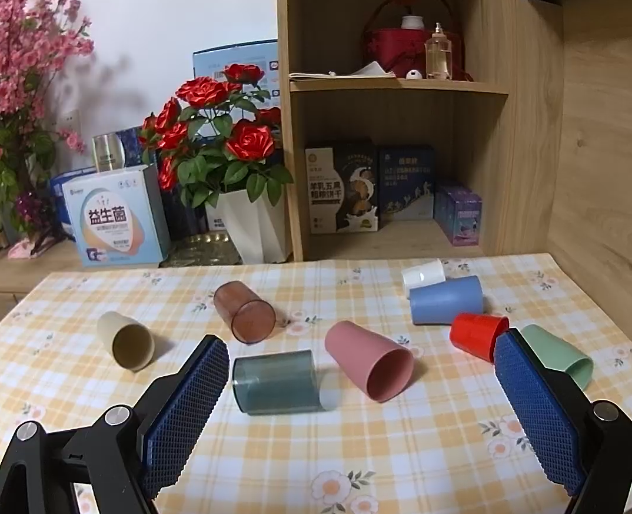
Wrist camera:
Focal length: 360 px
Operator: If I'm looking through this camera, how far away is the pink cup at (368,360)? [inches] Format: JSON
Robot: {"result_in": 15.1}
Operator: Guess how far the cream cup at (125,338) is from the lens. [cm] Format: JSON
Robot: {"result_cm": 48.6}
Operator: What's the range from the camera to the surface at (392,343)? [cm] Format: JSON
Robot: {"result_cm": 40.0}
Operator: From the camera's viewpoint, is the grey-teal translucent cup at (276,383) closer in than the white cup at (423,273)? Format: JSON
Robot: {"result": true}
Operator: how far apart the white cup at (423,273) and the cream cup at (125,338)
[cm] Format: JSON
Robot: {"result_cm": 48.0}
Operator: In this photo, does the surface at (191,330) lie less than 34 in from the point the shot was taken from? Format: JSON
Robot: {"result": true}
